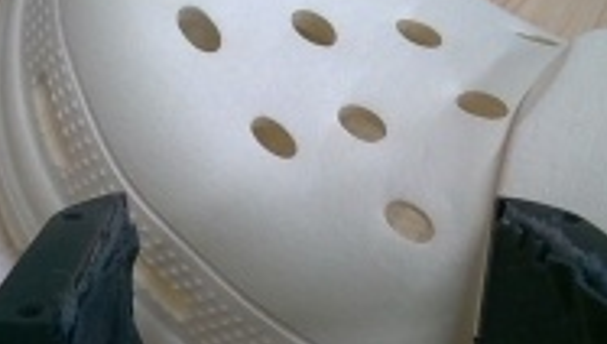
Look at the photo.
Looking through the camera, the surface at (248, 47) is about 4.7 inches away.
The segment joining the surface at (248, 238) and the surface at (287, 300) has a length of 0.5 inches.
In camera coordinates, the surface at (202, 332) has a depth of 5.1 inches.
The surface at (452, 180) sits 4.8 inches from the camera.
